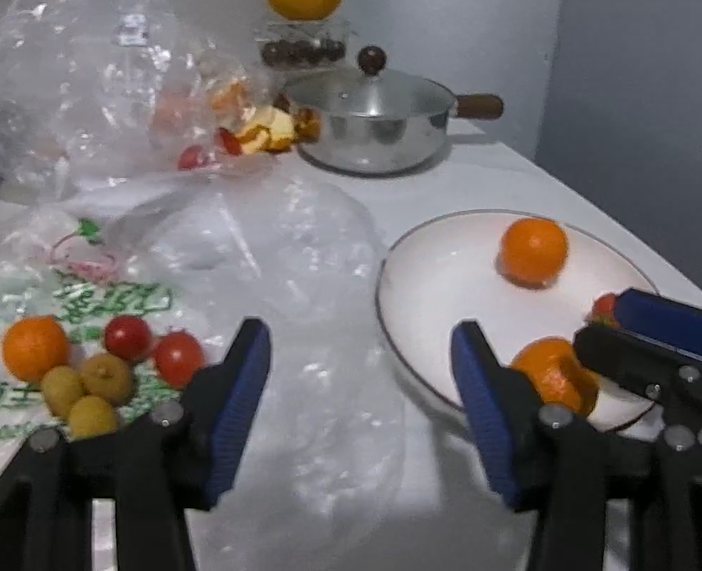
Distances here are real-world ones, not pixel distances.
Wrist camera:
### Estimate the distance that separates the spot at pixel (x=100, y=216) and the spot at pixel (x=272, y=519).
About 199 millimeters.

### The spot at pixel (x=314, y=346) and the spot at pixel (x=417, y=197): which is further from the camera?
The spot at pixel (x=417, y=197).

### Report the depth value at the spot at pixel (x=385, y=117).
About 340 millimeters.

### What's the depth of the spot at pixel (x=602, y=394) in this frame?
About 197 millimeters.

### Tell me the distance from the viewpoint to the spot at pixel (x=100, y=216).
About 236 millimeters.

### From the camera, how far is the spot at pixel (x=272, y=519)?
About 155 millimeters.

